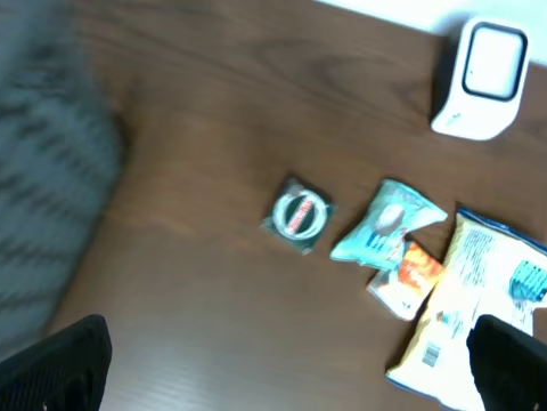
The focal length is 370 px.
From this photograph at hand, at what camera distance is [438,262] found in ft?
1.45

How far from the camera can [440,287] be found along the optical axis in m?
0.41

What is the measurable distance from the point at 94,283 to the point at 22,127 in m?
0.24

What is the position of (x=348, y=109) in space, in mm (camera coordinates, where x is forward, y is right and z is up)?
(472, 96, 124)

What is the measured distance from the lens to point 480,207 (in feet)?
1.51

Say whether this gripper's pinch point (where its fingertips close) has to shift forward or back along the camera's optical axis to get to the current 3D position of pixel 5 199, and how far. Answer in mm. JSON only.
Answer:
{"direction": "forward", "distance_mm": 111}

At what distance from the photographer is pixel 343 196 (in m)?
0.45

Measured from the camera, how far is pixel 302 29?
49.1 cm

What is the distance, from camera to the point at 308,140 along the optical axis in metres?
0.46

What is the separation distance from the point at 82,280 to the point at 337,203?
0.29 m

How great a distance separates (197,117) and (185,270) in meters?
0.18

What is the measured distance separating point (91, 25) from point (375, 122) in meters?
0.38

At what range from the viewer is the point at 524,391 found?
69 mm

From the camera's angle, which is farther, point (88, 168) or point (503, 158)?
point (503, 158)

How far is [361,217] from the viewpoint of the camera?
1.454 feet

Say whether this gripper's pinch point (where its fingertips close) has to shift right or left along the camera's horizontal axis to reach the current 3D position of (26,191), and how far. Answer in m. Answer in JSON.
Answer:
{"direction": "left", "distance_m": 0.150}

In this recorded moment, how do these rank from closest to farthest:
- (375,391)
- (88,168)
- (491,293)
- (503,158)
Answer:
(88,168)
(491,293)
(375,391)
(503,158)

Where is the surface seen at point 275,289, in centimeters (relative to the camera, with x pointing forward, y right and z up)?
(41.6, 0.2, -9.4)

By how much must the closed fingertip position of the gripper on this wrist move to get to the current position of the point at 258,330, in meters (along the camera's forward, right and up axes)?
(0.310, -0.019, -0.103)

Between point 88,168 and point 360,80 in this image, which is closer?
point 88,168

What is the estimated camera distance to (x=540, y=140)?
0.49 metres

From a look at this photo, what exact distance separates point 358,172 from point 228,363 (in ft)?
0.87

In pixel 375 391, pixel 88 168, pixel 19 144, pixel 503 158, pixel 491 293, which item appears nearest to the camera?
pixel 19 144

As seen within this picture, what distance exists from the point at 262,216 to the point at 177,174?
0.362 feet

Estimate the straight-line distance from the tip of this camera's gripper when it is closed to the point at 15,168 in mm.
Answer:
188

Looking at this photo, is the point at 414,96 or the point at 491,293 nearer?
the point at 491,293

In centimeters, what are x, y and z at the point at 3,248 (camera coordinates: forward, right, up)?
(22.5, -16.1, -2.6)
